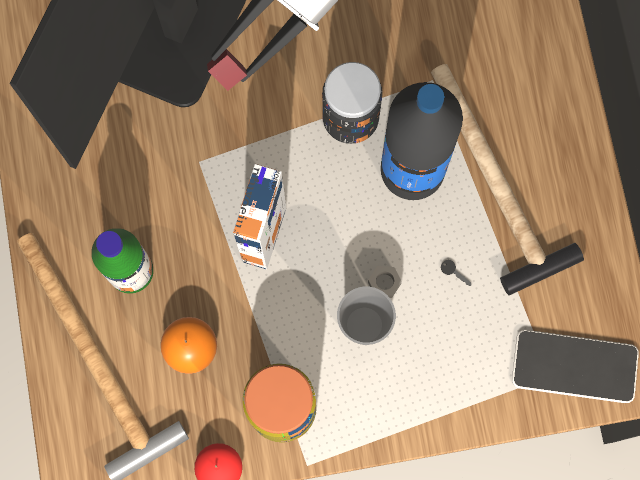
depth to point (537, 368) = 1.71 m
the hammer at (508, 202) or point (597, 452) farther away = point (597, 452)
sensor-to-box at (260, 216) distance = 1.56 m
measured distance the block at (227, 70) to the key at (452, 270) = 0.41 m
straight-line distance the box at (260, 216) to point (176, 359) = 0.23 m
